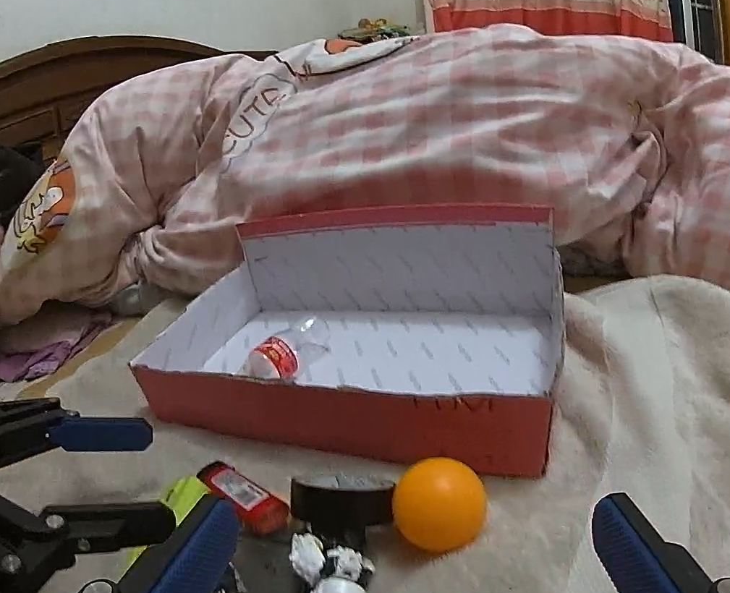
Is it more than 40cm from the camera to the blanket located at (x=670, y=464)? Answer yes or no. no
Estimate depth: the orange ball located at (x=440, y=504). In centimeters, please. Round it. approx. 16cm
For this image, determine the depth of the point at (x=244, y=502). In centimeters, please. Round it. approx. 18cm
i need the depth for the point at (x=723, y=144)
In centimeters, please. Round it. approx. 30cm
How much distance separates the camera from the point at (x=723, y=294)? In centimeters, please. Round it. approx. 25cm
